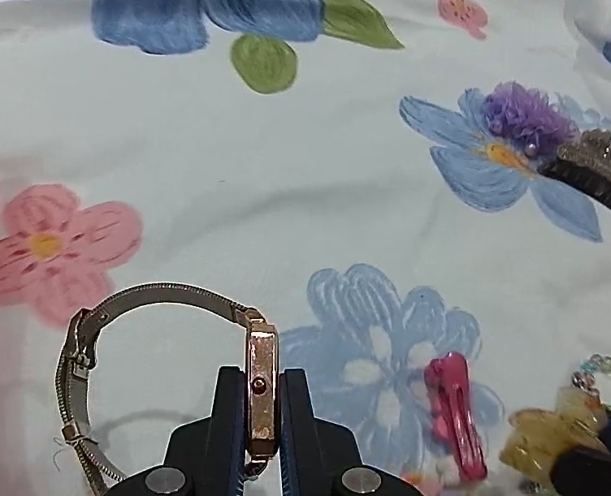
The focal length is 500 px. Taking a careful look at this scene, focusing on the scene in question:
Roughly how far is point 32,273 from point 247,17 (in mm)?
260

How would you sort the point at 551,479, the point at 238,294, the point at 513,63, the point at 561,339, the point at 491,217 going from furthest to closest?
the point at 513,63, the point at 491,217, the point at 561,339, the point at 238,294, the point at 551,479

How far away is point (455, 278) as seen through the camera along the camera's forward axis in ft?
0.838

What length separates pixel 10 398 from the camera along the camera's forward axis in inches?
6.36

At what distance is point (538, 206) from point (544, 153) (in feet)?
0.278

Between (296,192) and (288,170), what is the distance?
0.052ft

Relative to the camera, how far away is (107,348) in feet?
0.611

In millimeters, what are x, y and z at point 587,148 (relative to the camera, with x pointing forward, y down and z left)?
(349, -79, -226)

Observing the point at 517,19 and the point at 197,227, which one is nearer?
the point at 197,227

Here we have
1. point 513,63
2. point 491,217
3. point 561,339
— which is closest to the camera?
point 561,339

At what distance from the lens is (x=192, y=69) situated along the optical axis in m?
0.301

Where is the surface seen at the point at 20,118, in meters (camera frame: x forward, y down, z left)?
(0.243, -0.074, 0.159)

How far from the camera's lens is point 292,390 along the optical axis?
4.24 inches

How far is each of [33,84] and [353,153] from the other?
0.648 feet

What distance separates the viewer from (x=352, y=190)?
270 millimetres

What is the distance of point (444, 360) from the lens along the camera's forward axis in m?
0.212

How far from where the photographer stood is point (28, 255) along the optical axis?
0.662 feet

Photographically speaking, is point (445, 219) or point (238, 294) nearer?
point (238, 294)

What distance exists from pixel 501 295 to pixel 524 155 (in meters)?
0.163

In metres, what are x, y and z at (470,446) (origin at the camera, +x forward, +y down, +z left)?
(0.196, 0.085, -0.073)

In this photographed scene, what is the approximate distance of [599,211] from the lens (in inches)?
12.98

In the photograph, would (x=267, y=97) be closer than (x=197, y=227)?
No

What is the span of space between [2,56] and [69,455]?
0.829ft
